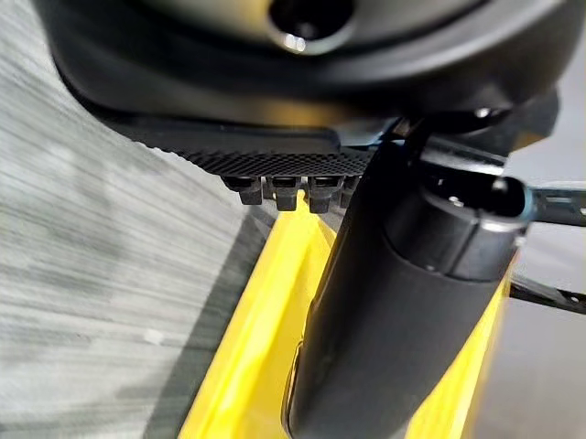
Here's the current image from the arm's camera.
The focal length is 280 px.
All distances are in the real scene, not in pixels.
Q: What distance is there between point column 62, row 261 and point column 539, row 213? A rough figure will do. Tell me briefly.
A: Roughly 80 centimetres in a straight line.
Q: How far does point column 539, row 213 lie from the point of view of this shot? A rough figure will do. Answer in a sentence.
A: Point column 539, row 213 sits about 42 centimetres away.
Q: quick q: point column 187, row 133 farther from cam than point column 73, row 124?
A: no
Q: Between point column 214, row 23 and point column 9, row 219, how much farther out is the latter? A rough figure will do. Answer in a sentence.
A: Depth difference is 40 centimetres.
